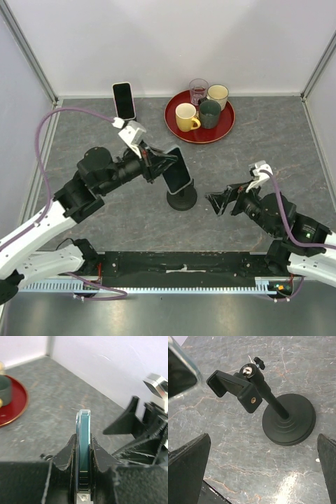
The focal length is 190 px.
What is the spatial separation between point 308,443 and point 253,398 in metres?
0.178

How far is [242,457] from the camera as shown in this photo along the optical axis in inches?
16.07

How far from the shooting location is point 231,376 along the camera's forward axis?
9.18 inches

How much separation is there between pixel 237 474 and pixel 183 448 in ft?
0.980

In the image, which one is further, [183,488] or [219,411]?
[219,411]

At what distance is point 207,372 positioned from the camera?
583 mm

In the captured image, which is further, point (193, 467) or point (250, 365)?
point (250, 365)

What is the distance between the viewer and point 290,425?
0.365 m

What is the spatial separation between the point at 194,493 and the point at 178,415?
484 mm

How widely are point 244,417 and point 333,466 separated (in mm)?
343

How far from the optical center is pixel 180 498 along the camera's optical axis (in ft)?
0.336

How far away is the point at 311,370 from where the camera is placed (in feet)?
1.332

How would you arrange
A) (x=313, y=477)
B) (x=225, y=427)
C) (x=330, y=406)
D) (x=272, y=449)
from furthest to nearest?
(x=225, y=427)
(x=272, y=449)
(x=330, y=406)
(x=313, y=477)

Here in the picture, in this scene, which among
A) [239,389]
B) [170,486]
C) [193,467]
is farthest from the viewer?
[239,389]

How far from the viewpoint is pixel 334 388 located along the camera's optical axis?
0.365 metres

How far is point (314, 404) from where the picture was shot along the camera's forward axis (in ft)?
1.228

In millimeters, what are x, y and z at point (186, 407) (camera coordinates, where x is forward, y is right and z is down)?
(565, -192, -37)

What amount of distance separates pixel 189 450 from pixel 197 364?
1.864 ft

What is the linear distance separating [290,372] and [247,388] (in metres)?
0.250

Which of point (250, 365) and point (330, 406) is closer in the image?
point (250, 365)

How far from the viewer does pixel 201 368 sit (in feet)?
1.983

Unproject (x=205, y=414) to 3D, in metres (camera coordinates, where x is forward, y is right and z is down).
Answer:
(0.513, -0.123, -0.015)

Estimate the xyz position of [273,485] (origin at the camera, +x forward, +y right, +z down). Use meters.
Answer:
(0.353, 0.040, 0.123)
